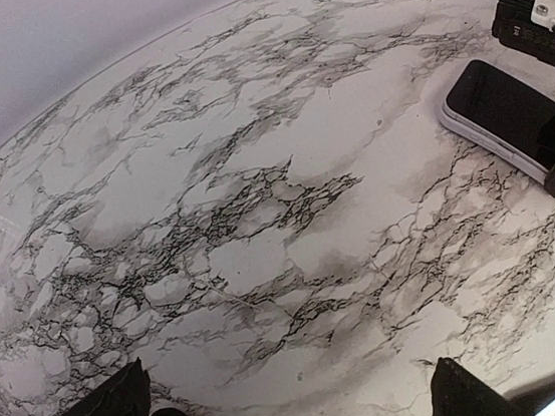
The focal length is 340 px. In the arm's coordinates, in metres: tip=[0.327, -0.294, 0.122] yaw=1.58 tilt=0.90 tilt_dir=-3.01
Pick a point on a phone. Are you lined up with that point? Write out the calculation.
Phone: pixel (493, 109)
Where the gripper would land if lowered straight down: (320, 373)
Offset right in the image ~ 0.150 m
Offset up in the image ~ 0.172 m
Image right, in the arm's axes = (cos(yaw), sin(yaw)) = (cos(1.58), sin(1.58)) = (-0.009, 1.000)
Image up, in the arm's axes = (-sin(yaw), cos(yaw)) = (-1.000, -0.009)
Move = offset right * image right + offset up * image up = 0.150 * (-0.009, 1.000) + 0.172 * (-1.000, -0.009) = (-0.173, 0.148) m
Goal = tip + move = (0.327, -0.294) + (-0.173, 0.148) = (0.154, -0.146) m
Length of the move = sqrt((-0.173)**2 + 0.148**2) = 0.228 m
Lined up (within 0.02 m)? 0.228 >= 0.02, so no
